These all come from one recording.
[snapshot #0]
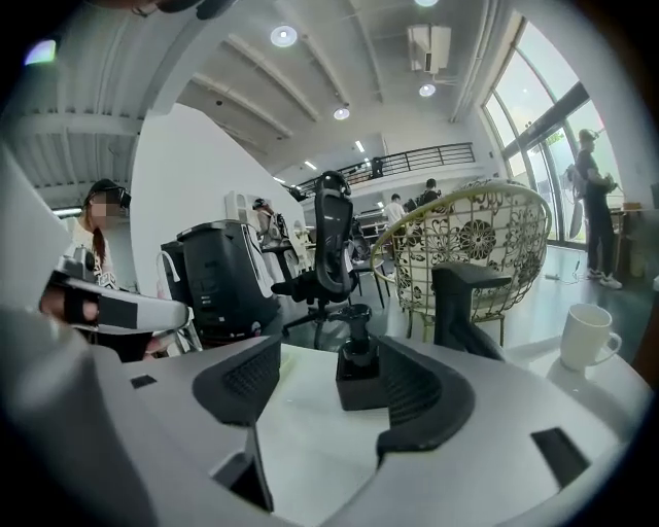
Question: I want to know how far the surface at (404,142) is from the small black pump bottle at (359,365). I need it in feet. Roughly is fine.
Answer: 22 feet

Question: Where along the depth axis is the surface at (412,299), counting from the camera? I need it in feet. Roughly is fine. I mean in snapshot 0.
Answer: 1 foot

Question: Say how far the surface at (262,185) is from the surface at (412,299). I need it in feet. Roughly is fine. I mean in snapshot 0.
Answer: 13 feet

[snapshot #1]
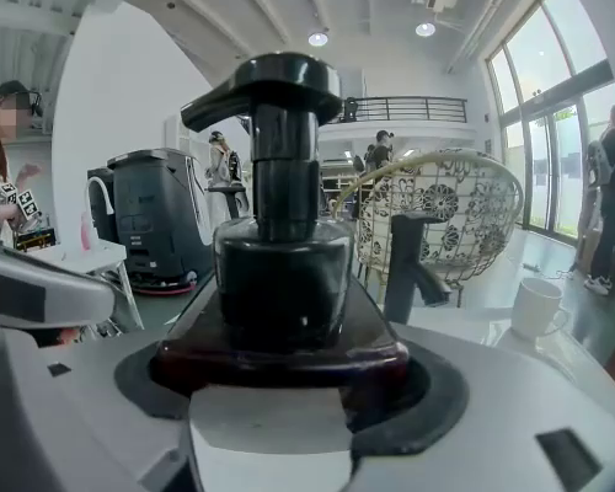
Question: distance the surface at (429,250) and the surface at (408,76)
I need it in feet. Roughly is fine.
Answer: 22 feet

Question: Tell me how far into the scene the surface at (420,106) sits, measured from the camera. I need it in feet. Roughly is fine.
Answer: 14 feet

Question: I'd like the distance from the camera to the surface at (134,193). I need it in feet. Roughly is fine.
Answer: 3 feet

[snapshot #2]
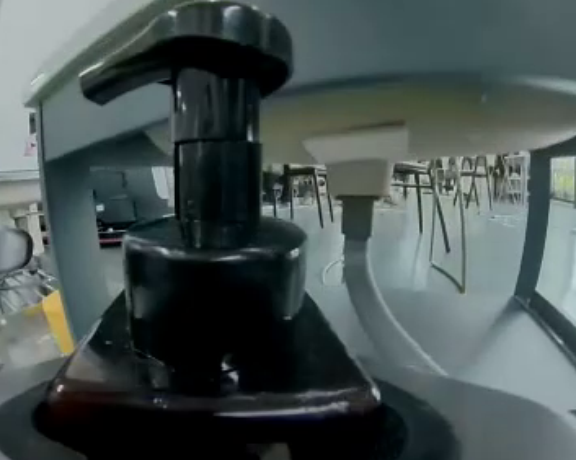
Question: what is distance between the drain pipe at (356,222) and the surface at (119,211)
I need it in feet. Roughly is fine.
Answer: 4 feet

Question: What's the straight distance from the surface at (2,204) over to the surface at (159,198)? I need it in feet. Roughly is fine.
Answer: 4 feet

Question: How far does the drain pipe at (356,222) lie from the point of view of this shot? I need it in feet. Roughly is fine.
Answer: 1 foot

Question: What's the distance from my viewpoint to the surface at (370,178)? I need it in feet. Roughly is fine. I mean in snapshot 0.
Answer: 17 feet

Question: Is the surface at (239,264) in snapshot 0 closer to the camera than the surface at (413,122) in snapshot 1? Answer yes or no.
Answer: yes

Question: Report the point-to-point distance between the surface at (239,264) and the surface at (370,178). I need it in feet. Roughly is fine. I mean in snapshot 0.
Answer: 18 feet

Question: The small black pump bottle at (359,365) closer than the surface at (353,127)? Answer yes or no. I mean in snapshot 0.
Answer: yes

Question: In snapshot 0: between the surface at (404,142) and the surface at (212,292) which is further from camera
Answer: the surface at (404,142)

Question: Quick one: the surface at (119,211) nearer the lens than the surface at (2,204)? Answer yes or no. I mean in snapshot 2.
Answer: no

